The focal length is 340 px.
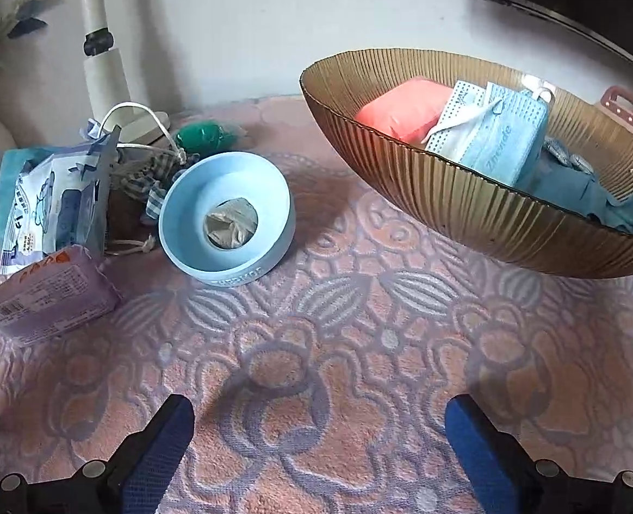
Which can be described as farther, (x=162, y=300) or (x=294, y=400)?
(x=162, y=300)

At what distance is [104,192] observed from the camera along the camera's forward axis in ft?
0.520

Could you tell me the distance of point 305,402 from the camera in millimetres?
117

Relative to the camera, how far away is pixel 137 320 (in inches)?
5.76

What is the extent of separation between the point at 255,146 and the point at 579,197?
233 millimetres

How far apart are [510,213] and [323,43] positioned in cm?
36.2

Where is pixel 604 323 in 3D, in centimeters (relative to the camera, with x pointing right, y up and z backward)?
(15.6, -2.8, -12.9)

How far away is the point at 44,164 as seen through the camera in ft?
0.521

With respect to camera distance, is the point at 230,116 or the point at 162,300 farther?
the point at 230,116

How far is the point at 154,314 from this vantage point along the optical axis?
149 mm

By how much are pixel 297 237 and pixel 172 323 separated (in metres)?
0.079

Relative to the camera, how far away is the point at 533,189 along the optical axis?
0.475ft

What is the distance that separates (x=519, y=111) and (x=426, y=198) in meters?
0.068

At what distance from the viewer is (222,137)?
9.48 inches

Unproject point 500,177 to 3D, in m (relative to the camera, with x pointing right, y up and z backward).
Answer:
(0.082, 0.038, -0.134)

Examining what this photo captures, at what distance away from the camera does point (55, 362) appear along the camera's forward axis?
0.422 ft

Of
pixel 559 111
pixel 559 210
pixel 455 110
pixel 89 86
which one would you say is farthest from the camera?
pixel 89 86

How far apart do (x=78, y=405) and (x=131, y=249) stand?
0.098 metres

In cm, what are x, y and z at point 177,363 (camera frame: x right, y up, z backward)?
(-6.0, -4.4, -12.9)

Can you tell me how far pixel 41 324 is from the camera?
0.131 metres

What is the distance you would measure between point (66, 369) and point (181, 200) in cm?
10.7

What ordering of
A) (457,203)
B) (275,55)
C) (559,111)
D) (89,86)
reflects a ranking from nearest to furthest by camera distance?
(457,203) → (559,111) → (89,86) → (275,55)

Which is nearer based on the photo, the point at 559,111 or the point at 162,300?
the point at 162,300
